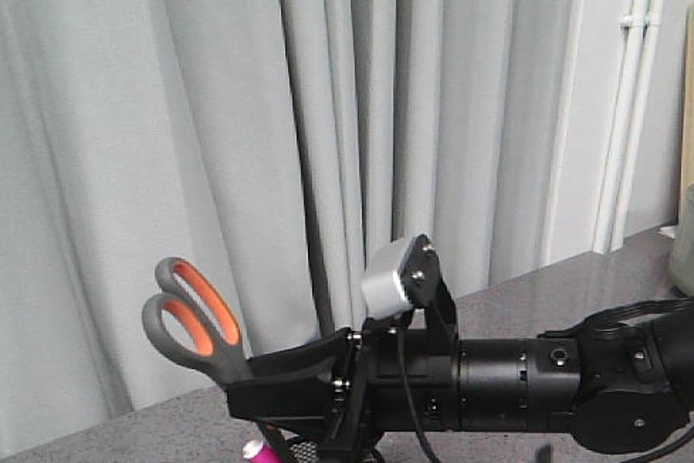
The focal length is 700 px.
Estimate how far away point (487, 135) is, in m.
0.880
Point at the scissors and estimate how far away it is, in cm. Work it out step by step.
Location: (188, 297)
Opposite edges: (156, 280), (233, 382)
Span in pixels = sqrt((233 - 156)^2 + (382 - 280)^2) = 128 px
Physical span ≈ 7.0 cm
Distance = focal length * physical span / span in pixels = 700 * 7.0 / 128 = 38.3 cm
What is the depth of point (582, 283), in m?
1.012
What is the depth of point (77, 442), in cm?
61.8
